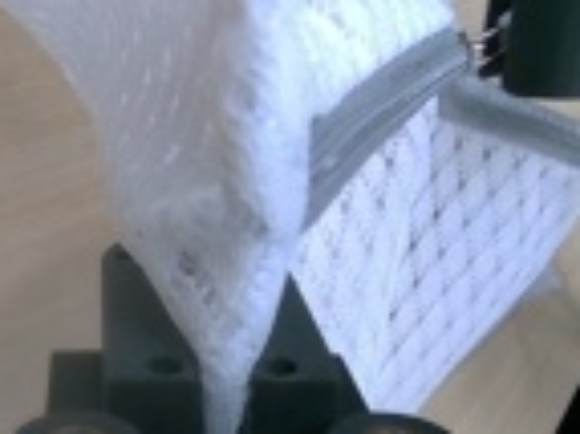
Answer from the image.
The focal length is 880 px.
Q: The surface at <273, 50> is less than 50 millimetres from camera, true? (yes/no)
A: No
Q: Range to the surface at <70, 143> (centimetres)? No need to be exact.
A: It's roughly 17 centimetres from the lens.
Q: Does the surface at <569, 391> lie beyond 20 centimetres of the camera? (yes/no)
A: Yes
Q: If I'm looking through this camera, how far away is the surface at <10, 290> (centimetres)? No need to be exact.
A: 15 centimetres.
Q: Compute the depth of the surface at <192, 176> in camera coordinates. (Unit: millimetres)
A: About 94 millimetres from the camera.
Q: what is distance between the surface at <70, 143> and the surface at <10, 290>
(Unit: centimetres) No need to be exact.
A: Just about 3 centimetres.
